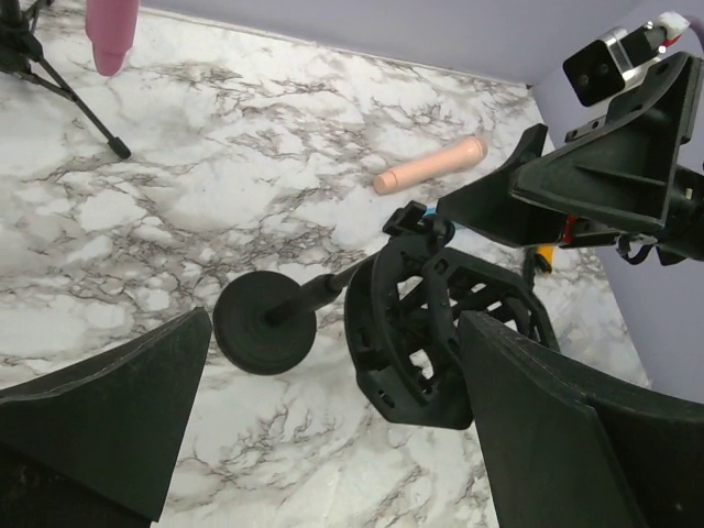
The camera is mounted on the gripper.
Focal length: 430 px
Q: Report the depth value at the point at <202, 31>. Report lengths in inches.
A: 21.1in
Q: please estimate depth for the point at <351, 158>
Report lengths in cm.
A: 59.5cm
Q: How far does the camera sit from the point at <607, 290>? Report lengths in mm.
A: 832mm
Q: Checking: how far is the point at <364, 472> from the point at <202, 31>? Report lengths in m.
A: 0.559m
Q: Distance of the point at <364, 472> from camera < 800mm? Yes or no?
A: yes
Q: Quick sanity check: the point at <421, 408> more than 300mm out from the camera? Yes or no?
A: no
